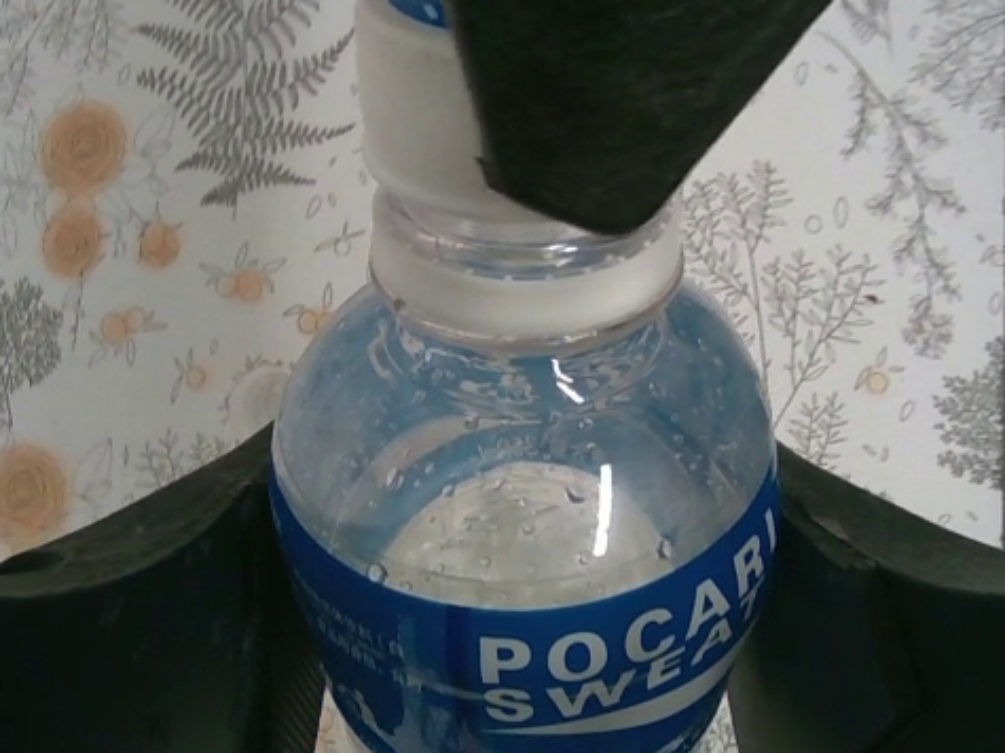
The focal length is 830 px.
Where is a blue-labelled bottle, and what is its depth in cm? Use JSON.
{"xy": [525, 455], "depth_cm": 8.1}
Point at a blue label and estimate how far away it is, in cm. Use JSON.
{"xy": [572, 705], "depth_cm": 8.1}
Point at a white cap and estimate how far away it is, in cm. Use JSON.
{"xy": [422, 132], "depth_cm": 6.9}
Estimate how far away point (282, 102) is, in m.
0.344
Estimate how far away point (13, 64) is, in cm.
36.2
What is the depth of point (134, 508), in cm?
8.7
